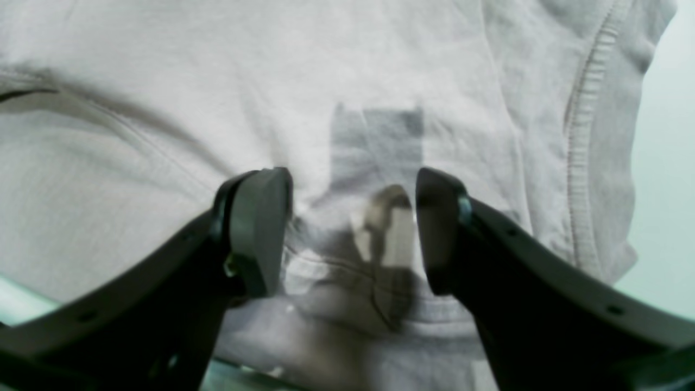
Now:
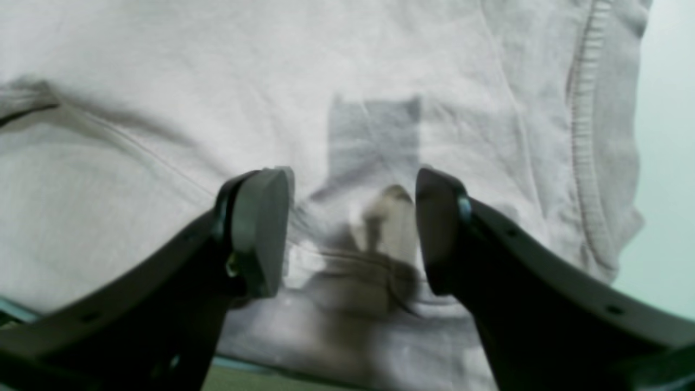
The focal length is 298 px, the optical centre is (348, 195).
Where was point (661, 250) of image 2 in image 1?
[665, 282]
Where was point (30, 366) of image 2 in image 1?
on the gripper
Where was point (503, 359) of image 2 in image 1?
on the gripper
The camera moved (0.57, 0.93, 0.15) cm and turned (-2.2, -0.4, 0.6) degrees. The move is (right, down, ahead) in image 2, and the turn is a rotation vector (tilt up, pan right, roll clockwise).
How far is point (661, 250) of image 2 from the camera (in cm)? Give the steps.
Match in image 1: (665, 282)
Lens distortion: too large to triangulate
Depth ≈ 15.1 cm
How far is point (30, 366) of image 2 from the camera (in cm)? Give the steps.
Match in image 1: it moves with the camera, so can't triangulate
Depth ≈ 4.0 cm
